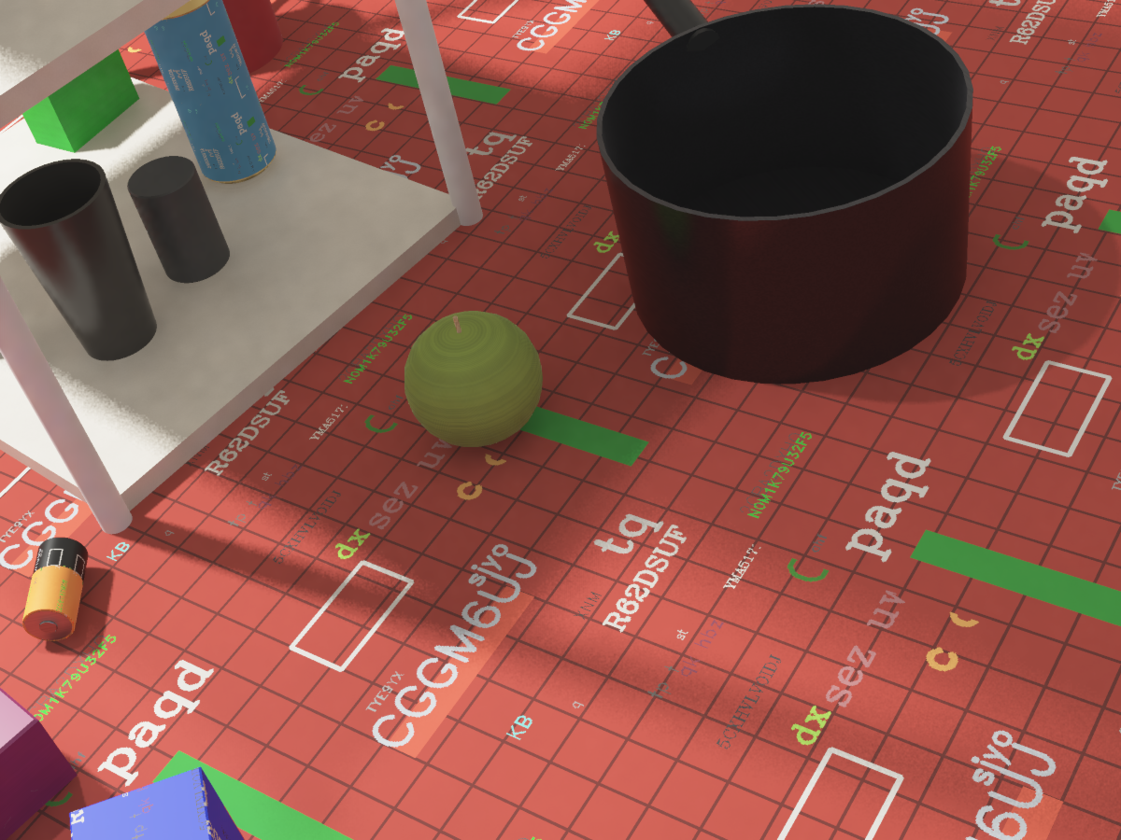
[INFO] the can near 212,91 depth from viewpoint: 101.6 cm
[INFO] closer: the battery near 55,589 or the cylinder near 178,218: The battery
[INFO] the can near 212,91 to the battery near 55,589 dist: 36.3 cm
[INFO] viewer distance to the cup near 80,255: 89.4 cm
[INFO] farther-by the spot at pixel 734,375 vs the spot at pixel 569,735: 14.4 cm
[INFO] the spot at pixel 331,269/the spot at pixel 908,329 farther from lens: The spot at pixel 331,269
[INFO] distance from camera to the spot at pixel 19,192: 91.4 cm
